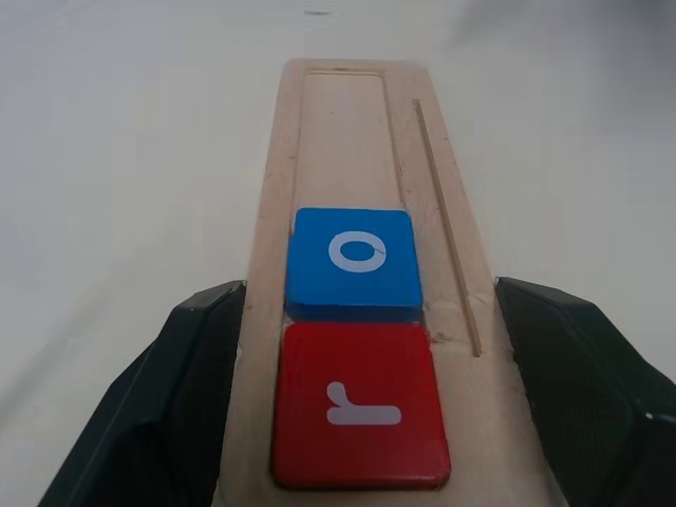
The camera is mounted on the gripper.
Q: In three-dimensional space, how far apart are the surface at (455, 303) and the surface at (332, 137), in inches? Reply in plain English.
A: Straight line: 3 in.
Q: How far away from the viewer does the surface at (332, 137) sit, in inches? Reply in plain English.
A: It's 6 in away.
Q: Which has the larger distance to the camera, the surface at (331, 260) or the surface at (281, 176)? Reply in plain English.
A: My answer is the surface at (281, 176).
